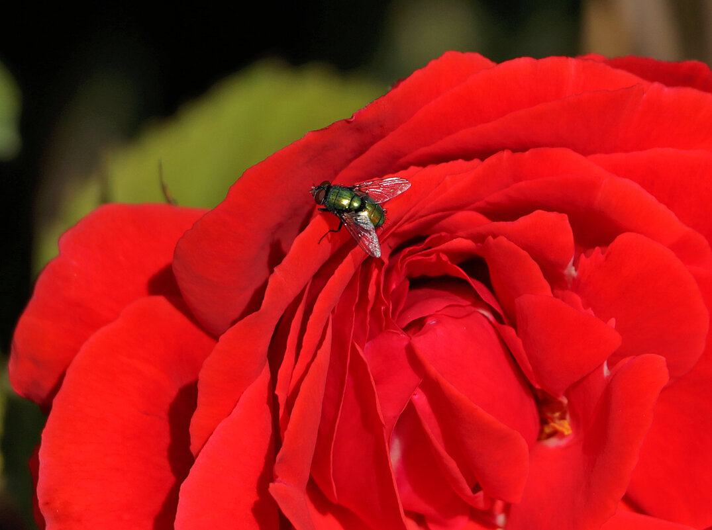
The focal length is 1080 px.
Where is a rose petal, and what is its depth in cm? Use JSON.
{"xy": [304, 164], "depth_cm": 12.0}
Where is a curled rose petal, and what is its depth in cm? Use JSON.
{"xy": [124, 423], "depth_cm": 12.4}
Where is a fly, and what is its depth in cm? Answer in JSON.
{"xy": [359, 207], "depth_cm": 13.2}
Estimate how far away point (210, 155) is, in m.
0.17
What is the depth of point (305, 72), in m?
0.18
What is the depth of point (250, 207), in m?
0.12
